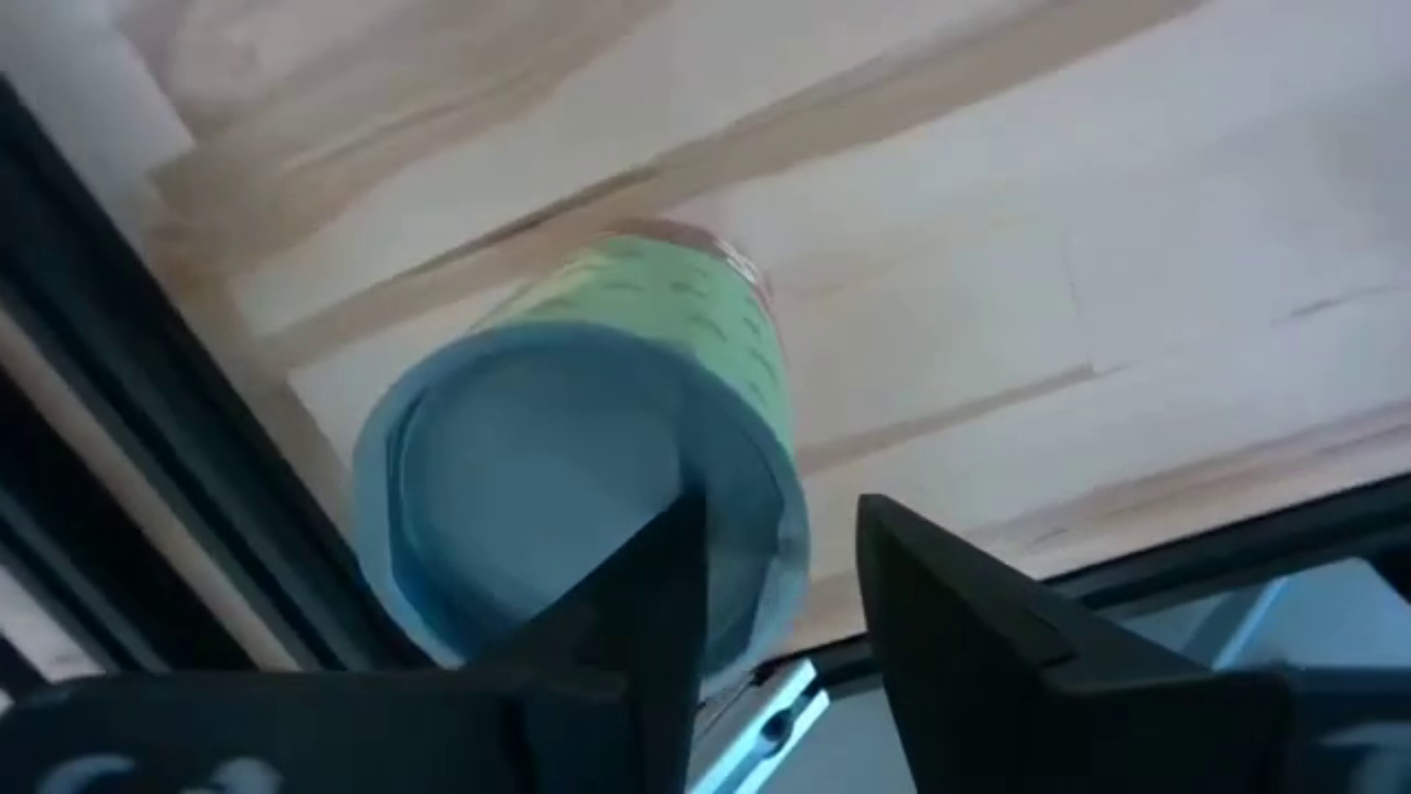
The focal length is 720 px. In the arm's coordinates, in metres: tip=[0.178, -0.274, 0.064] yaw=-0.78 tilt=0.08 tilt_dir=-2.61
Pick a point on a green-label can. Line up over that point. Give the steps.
Green-label can: pixel (587, 508)
Where the gripper would land: (778, 529)
Offset right in the picture: about -0.028 m
Offset up in the picture: about 0.006 m
Picture right, in the arm's axes = (cos(yaw), sin(yaw)) = (cos(-0.78), sin(-0.78)) = (0.711, -0.703)
Picture up, in the arm's axes = (-sin(yaw), cos(yaw)) = (0.703, 0.711)
Move = offset right * picture right + offset up * picture up = -0.028 * (0.711, -0.703) + 0.006 * (0.703, 0.711) = (-0.016, 0.024) m
New position = tip + move = (0.178, -0.274) + (-0.016, 0.024) = (0.162, -0.250) m
Length of the move = sqrt((-0.016)^2 + 0.024^2) = 0.029 m
Lined up to begin with (within 0.02 m)? 0.029 >= 0.02, so no
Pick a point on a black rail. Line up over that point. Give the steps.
Black rail: pixel (133, 442)
Where the gripper would land: (778, 529)
Offset right in the picture: about -0.156 m
Offset up in the picture: about -0.018 m (measured in the arm's xy plane; from this camera angle, the point appears above the landing spot)
Picture right, in the arm's axes = (cos(yaw), sin(yaw)) = (cos(-0.78), sin(-0.78)) = (0.711, -0.703)
Picture up, in the arm's axes = (-sin(yaw), cos(yaw)) = (0.703, 0.711)
Move = offset right * picture right + offset up * picture up = -0.156 * (0.711, -0.703) + (-0.018) * (0.703, 0.711) = (-0.124, 0.097) m
New position = tip + move = (0.178, -0.274) + (-0.124, 0.097) = (0.054, -0.177) m
Length of the move = sqrt((-0.124)^2 + 0.097^2) = 0.157 m
Lined up to begin with (within 0.02 m)? 0.157 >= 0.02, so no
